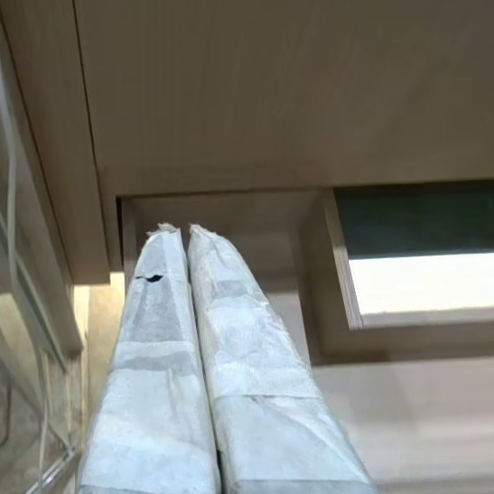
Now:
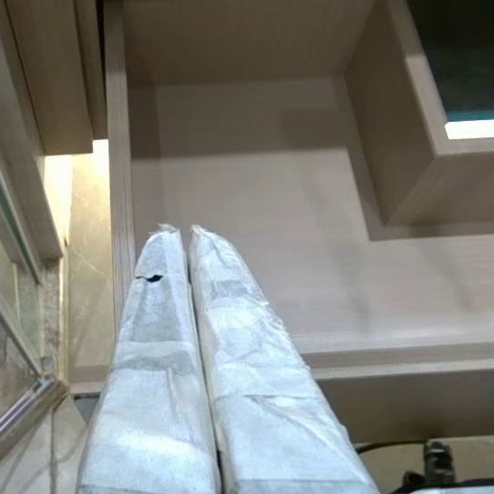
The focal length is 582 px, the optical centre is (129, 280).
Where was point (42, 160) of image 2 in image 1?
[70, 287]
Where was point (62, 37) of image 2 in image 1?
[95, 223]
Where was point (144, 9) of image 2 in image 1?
[154, 198]
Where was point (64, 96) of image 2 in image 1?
[93, 252]
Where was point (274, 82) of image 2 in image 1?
[251, 232]
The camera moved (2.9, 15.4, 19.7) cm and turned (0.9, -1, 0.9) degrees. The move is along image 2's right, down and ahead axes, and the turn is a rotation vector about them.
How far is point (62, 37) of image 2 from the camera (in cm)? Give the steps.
In image 1: (95, 223)
Lens distortion: small
With the camera's turn undone = (95, 223) rotated by (-0.9, 1, -0.9) degrees = (104, 233)
Parallax in y = 233 - 37 = 196 px
Pixels from centre = 233 - 280 = -47 px
Depth = (focal length * move down - pixels from centre * move ahead) / parallax = (582 * 15.4 - (-47) * 19.7) / 196 = (8962.8 - (-925.9)) / 196 = 9888.7 / 196 = 50.5 cm
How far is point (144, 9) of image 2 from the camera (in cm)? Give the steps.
In image 1: (154, 198)
Lens distortion: small
With the camera's turn undone = (154, 198) rotated by (-0.9, 1, -0.9) degrees = (163, 207)
Parallax in y = 207 - 9 = 198 px
Pixels from centre = 207 - 280 = -73 px
Depth = (focal length * move down - pixels from centre * move ahead) / parallax = (582 * 15.4 - (-73) * 19.7) / 198 = (8962.8 - (-1438.1)) / 198 = 10400.9 / 198 = 52.5 cm
